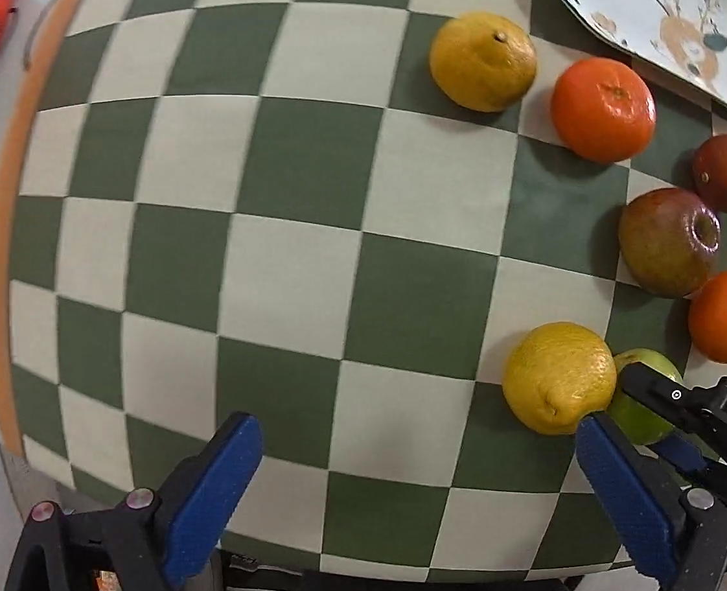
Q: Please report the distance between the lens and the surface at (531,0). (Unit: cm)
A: Estimated at 19.4 centimetres.
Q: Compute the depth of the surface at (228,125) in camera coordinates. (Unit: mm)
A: 219 millimetres or so.
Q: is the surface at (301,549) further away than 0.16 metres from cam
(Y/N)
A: Y
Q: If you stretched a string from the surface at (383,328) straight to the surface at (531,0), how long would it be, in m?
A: Looks like 0.239 metres.
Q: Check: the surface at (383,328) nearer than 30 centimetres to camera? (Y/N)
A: Y
